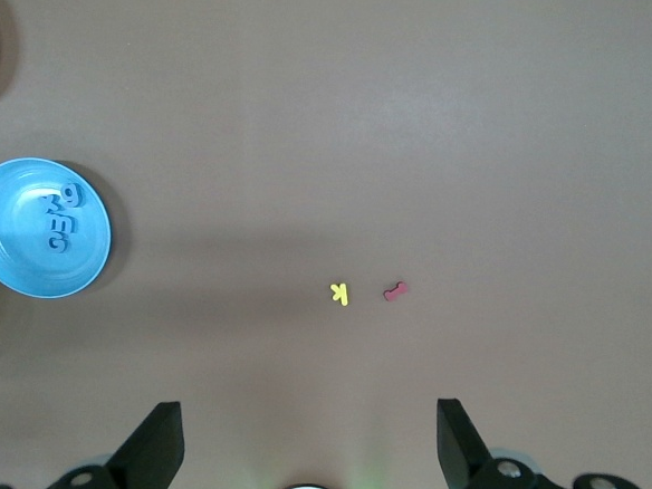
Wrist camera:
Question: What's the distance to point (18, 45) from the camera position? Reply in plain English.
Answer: Around 59.1cm.

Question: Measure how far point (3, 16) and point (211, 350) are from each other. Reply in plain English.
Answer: 53.2cm or so.

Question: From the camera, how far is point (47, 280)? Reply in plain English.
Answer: Around 63.5cm.

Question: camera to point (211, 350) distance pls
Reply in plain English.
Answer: Roughly 66.3cm from the viewpoint.

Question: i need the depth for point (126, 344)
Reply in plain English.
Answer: Roughly 66.7cm from the viewpoint.

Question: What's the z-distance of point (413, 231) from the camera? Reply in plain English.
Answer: Somewhere near 61.8cm.

